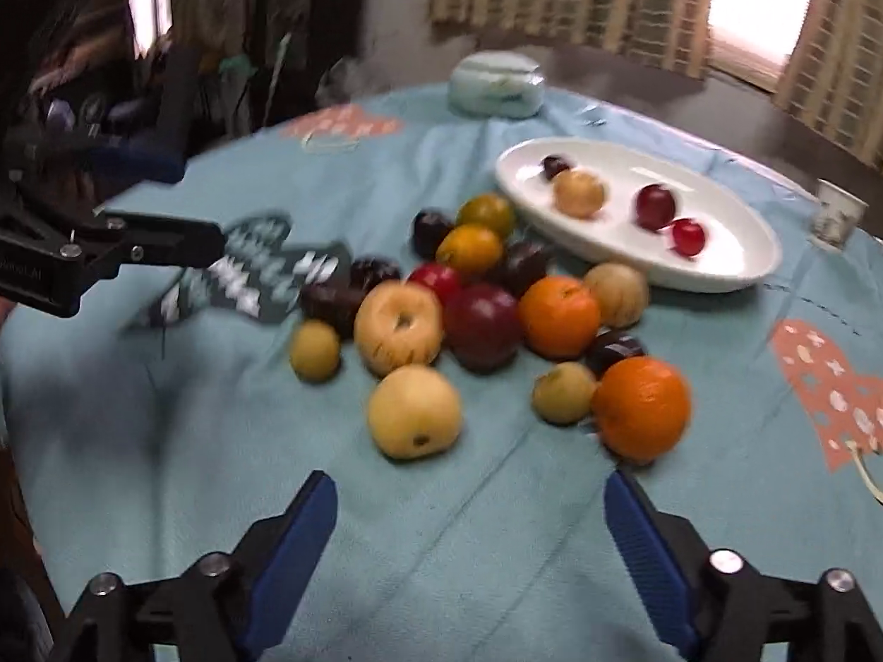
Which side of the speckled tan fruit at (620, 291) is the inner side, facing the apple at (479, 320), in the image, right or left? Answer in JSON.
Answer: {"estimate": "left"}
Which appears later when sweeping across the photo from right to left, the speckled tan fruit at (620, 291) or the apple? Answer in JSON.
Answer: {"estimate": "the apple"}
